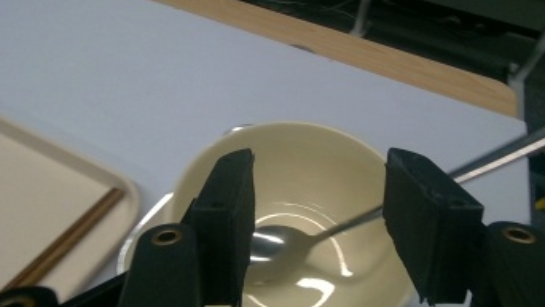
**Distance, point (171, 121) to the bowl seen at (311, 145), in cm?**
14.2 centimetres

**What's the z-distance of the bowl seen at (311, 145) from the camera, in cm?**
20.5 centimetres

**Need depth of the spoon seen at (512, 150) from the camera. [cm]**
15.0 centimetres

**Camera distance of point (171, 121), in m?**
0.295 metres

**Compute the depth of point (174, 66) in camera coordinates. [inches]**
13.7 inches

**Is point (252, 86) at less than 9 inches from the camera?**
No

